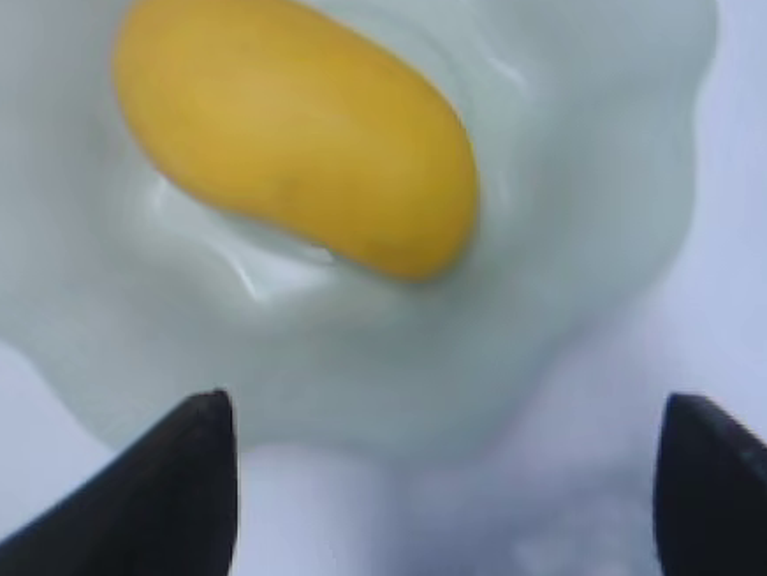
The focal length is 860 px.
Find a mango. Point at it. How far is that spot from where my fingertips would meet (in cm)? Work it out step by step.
Where the fingertips would meet: pixel (440, 451), depth ≈ 12.0 cm
Mango: pixel (270, 110), depth ≈ 22.3 cm
Ahead = object depth − fingertip depth = 22.3 − 12.0 = 10.3 cm
Right of the fingertips ≈ -4.2 cm
Down from the fingertips ≈ -6.1 cm
Straight-line distance = √(ahead² + right² + down²) = √(10.3² + (-4.2)² + (-6.1)²) = 12.7 cm
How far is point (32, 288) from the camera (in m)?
0.23
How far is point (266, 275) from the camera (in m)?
0.26
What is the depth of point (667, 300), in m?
0.27
